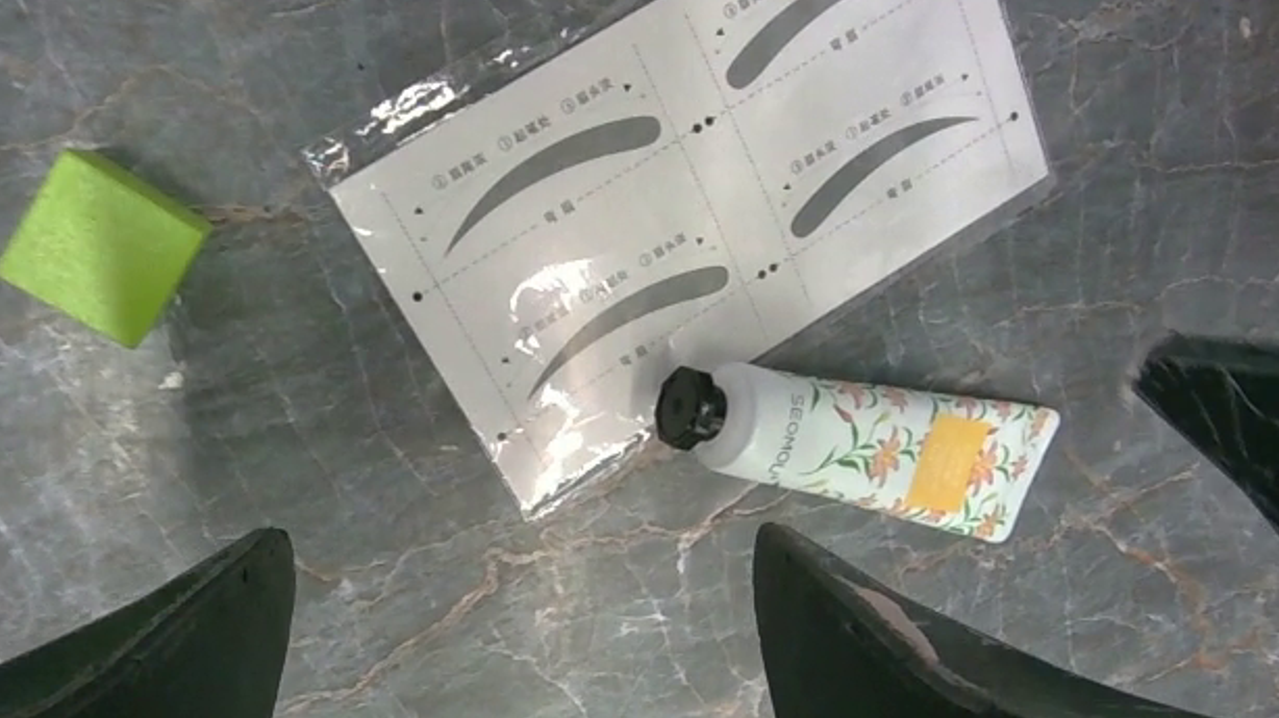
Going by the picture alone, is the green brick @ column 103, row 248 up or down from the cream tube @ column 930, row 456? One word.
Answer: Up
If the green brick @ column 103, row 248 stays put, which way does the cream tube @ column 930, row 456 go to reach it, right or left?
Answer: Left
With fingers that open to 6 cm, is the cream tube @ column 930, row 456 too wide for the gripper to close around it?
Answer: Nope
